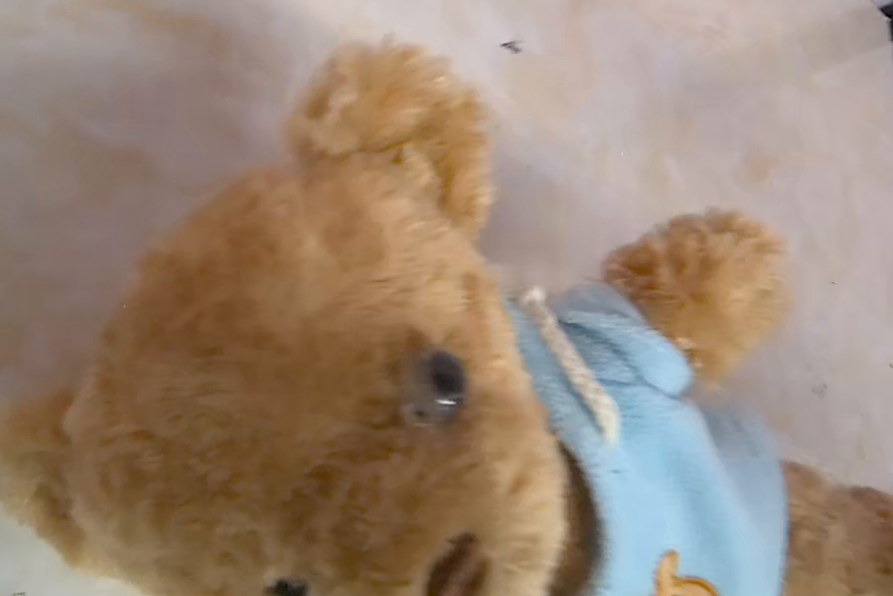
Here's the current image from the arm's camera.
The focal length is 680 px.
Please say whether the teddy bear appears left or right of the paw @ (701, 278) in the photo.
Left
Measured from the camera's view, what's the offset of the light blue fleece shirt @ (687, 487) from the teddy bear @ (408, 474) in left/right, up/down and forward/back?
Right by 0.080m, down by 0.021m, forward by 0.065m
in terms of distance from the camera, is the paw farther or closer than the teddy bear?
Farther
